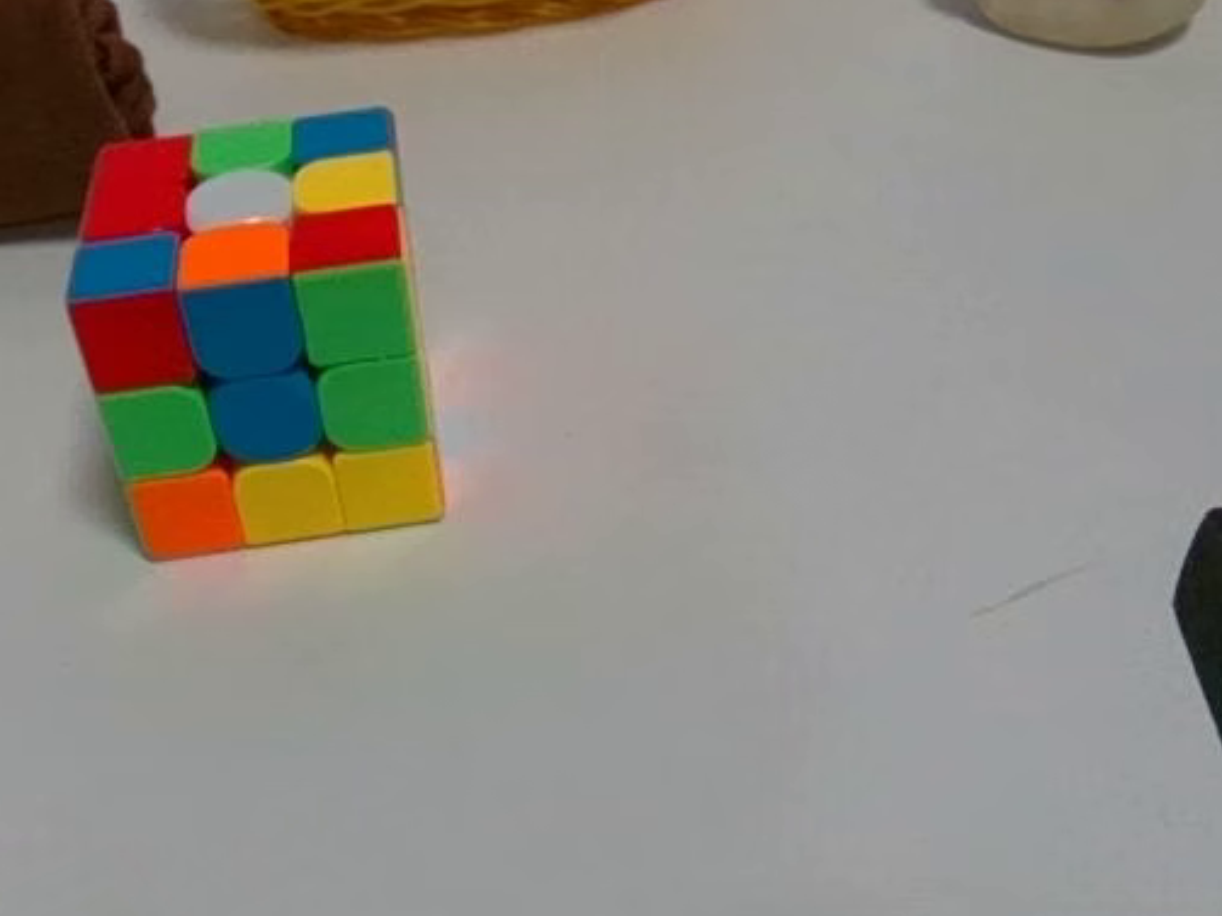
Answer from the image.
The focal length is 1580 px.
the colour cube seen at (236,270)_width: 6 centimeters
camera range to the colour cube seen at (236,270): 26 centimeters
